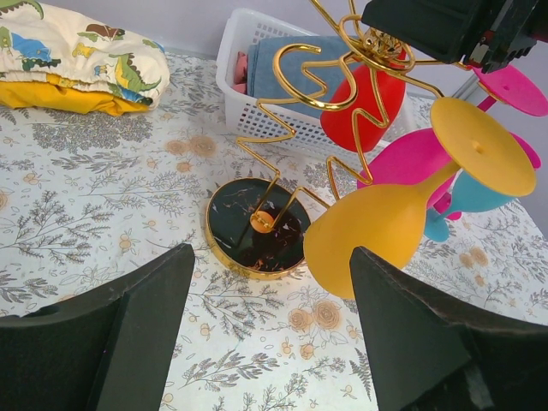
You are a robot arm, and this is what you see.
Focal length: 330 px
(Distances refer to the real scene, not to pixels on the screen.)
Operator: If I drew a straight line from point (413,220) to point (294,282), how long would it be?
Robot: 23.9 centimetres
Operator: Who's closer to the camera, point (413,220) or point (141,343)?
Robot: Point (141,343)
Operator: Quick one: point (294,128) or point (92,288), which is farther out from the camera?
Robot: Point (294,128)
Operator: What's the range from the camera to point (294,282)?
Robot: 45.1 centimetres
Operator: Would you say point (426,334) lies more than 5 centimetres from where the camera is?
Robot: Yes
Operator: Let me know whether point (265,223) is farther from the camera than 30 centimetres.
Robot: Yes
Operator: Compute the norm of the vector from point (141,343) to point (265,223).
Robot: 36.6 centimetres
